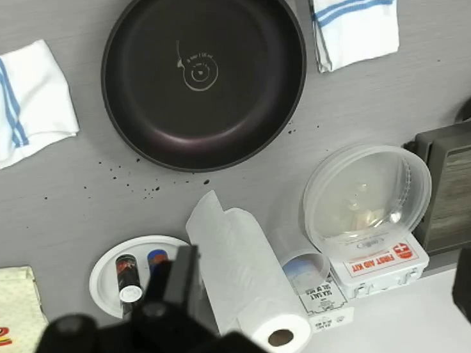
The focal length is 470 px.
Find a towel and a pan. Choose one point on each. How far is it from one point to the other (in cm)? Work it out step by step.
Towel: pixel (4, 93), depth ≈ 65.4 cm
Pan: pixel (203, 72), depth ≈ 71.2 cm
Gap across the image ≈ 27.6 cm
Depth gap = 71.2 − 65.4 = 5.8 cm
Straight-line distance = √(gap across the image² + depth gap²) = √(27.6² + 5.8²) = 28.2 cm
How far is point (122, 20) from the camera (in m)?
0.615
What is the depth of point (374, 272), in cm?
88.1
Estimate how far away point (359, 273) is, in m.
0.880
